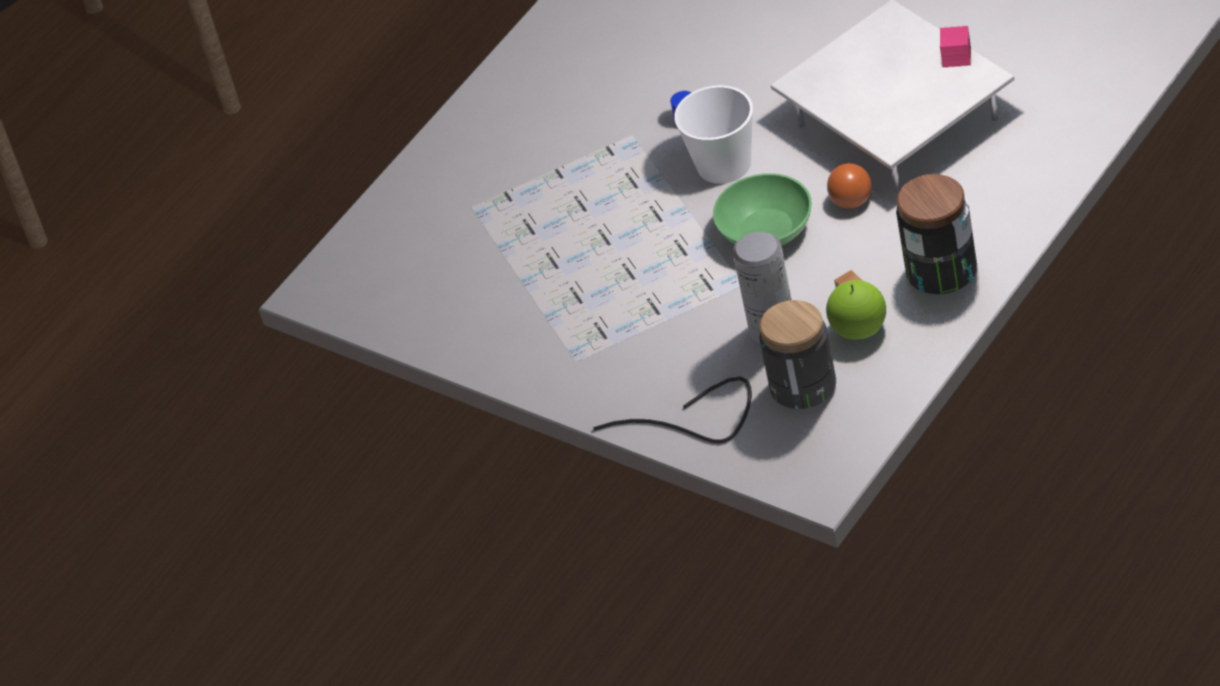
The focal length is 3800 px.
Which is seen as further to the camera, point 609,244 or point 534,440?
point 534,440

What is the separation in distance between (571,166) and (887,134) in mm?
390

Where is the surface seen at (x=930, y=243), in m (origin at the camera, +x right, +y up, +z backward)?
(0.349, 0.108, -4.126)

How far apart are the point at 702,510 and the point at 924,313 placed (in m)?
1.080

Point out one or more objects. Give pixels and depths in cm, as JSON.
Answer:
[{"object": "cup", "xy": [717, 131], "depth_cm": 439.8}]

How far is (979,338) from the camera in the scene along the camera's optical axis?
4.136 meters

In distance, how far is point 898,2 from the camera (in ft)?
14.879

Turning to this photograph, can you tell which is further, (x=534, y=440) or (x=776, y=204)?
(x=534, y=440)

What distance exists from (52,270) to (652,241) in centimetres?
168.7

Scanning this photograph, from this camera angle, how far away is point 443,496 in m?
5.298

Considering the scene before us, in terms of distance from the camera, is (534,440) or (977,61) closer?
(977,61)

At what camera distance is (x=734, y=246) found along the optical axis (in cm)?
410.9

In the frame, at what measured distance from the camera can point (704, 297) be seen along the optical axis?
4.248 metres

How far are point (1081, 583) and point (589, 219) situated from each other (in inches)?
39.85

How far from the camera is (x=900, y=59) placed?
4.366 meters

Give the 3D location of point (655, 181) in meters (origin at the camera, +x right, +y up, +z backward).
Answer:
(0.052, 0.187, -4.392)

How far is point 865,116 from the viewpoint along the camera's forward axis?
4.309m

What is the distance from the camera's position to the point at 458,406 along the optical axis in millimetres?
5414
